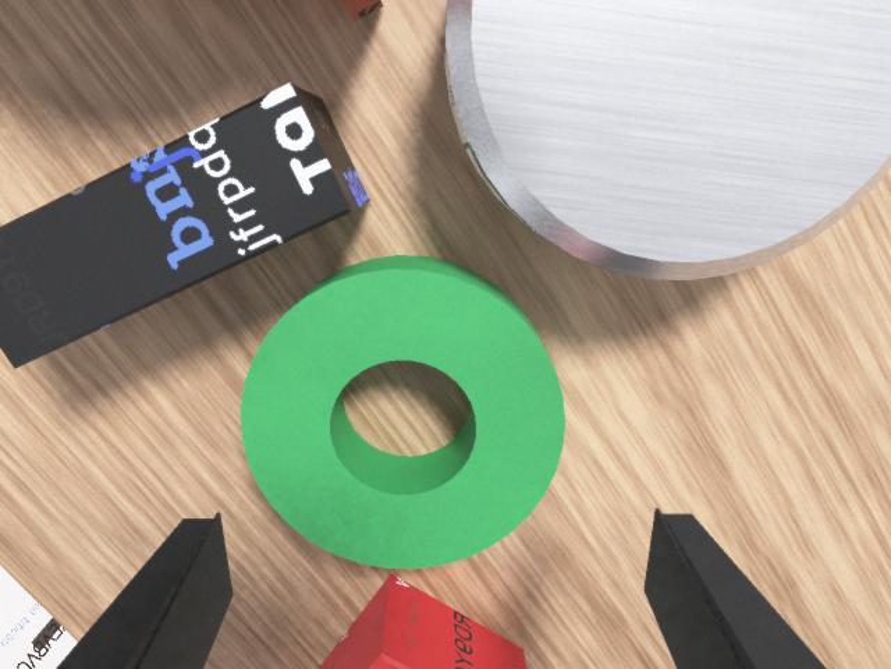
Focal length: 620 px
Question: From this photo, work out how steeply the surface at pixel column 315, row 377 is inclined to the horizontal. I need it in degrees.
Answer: 0

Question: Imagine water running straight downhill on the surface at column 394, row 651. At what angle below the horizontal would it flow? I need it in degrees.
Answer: 89

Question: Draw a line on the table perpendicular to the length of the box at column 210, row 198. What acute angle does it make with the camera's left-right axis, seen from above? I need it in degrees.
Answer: 67

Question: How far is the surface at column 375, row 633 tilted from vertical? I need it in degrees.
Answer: 0

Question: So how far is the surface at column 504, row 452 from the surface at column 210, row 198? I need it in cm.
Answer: 7.9

